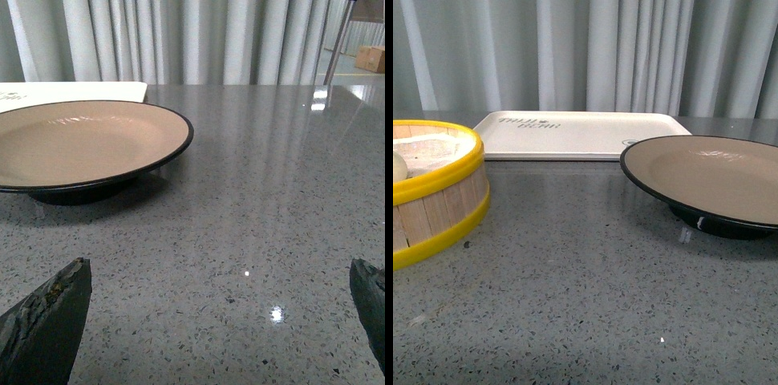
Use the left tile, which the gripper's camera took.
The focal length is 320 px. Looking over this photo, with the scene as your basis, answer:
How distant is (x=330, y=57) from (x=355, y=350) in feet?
2.427

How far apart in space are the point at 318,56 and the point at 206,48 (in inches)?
9.61

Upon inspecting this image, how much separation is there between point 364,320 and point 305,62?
2.388ft

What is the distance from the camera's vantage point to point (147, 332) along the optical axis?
167 mm

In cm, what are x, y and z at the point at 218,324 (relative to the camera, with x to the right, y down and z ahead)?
(1.4, 7.2, 17.2)

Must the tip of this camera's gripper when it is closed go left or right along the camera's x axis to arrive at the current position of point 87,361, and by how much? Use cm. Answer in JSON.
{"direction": "left", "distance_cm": 5.7}

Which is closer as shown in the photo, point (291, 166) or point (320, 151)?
point (291, 166)

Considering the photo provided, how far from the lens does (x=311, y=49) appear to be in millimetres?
694

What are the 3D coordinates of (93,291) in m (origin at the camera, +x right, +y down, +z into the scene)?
(-0.060, 0.060, 0.191)

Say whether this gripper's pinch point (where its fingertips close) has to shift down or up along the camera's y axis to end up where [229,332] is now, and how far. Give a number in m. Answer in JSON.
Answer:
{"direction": "down", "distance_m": 0.050}

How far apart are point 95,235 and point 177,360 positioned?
11.8cm

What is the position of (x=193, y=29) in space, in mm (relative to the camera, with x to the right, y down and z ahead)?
(2, -340, 669)

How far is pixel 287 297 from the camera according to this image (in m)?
0.189

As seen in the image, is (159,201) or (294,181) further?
(294,181)

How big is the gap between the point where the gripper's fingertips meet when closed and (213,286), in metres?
0.102

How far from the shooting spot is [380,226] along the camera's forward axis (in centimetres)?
25.5

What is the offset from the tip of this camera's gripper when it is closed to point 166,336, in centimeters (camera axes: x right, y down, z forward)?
(-2.0, 5.1, 6.5)

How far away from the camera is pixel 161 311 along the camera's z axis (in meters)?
0.179

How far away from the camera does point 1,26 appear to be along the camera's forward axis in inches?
26.67

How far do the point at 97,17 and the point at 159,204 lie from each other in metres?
0.545

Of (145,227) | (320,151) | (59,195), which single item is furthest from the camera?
(320,151)

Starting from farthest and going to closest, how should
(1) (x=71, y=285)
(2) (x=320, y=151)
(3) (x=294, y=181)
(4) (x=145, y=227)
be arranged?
(2) (x=320, y=151), (3) (x=294, y=181), (4) (x=145, y=227), (1) (x=71, y=285)

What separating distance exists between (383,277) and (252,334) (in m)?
0.097

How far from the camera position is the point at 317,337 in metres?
0.166

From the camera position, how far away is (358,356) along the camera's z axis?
15.7 cm

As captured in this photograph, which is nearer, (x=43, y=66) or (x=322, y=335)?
(x=322, y=335)

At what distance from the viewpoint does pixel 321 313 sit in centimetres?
18.0
